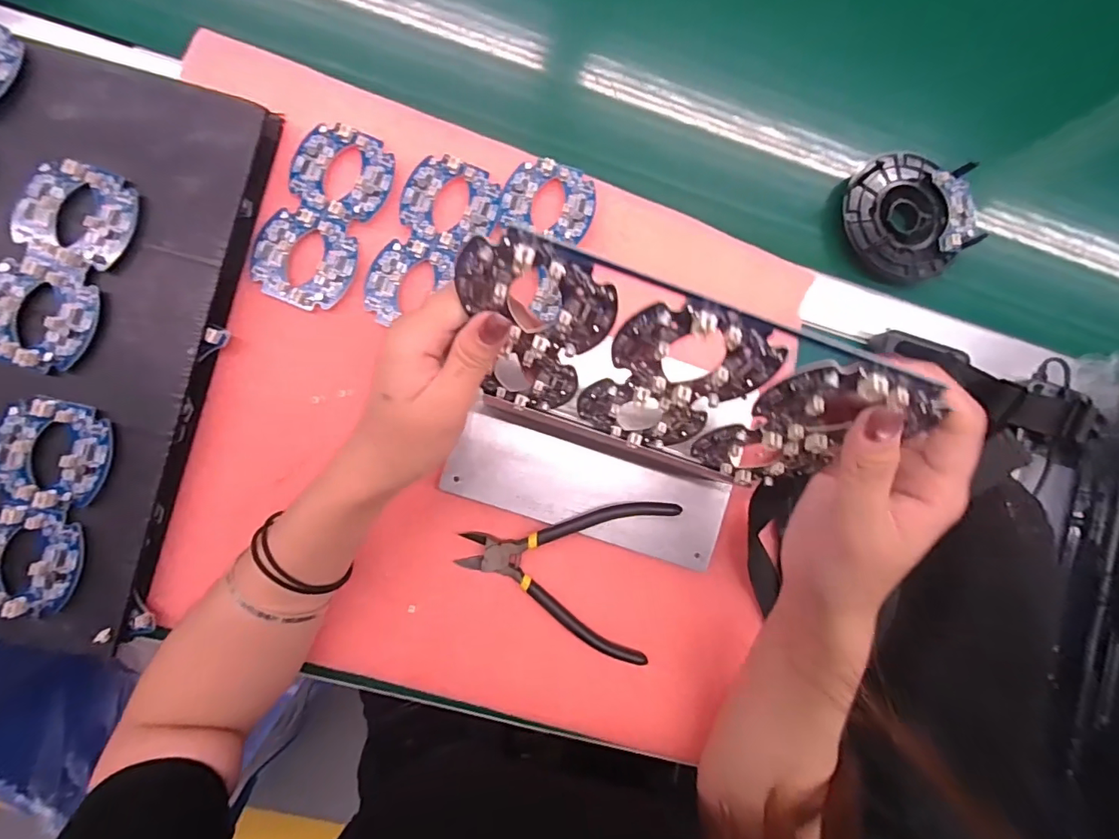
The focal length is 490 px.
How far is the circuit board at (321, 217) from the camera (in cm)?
34.2
